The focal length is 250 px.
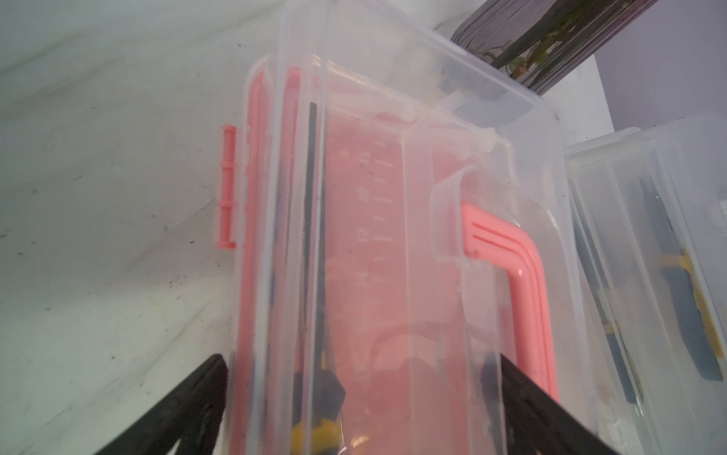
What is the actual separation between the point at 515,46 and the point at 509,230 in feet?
0.66

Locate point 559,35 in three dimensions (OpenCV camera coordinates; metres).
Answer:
(0.159, -0.139, 0.201)

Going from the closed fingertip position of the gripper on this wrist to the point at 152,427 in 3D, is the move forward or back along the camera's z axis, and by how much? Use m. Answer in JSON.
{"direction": "back", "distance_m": 0.035}

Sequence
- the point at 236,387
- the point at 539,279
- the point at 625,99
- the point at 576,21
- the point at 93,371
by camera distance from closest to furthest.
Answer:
the point at 236,387 < the point at 539,279 < the point at 93,371 < the point at 576,21 < the point at 625,99

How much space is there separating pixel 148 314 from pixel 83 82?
0.492ft

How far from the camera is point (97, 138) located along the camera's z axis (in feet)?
0.54

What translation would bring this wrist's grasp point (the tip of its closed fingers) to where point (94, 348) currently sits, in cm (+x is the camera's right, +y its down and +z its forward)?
(-15.6, 1.8, 5.4)

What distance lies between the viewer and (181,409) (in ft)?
0.22

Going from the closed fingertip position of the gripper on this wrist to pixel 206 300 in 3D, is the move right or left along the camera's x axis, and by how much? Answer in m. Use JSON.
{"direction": "left", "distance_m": 0.103}

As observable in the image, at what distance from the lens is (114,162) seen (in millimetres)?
167

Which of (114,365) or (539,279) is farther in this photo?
(114,365)

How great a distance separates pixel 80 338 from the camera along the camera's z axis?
14.8 centimetres

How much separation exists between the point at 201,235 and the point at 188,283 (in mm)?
31

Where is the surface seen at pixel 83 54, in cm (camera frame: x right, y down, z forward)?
(-18.5, -10.7, 17.0)

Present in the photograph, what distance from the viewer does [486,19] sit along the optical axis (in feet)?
0.76

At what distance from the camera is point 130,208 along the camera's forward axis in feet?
0.54

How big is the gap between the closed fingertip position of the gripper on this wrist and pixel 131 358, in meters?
0.15

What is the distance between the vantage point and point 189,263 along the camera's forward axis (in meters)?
0.17

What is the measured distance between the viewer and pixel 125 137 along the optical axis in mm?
171

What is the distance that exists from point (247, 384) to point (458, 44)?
0.31m

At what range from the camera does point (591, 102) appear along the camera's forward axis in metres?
0.39

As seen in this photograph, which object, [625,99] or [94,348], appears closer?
[94,348]

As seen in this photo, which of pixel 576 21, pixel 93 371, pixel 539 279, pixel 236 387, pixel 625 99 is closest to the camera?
pixel 236 387

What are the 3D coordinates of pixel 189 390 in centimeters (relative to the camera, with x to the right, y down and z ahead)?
(-4.9, 4.5, 7.3)

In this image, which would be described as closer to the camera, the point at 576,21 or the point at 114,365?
the point at 114,365

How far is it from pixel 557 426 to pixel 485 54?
0.893ft

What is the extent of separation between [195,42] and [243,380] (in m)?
0.23
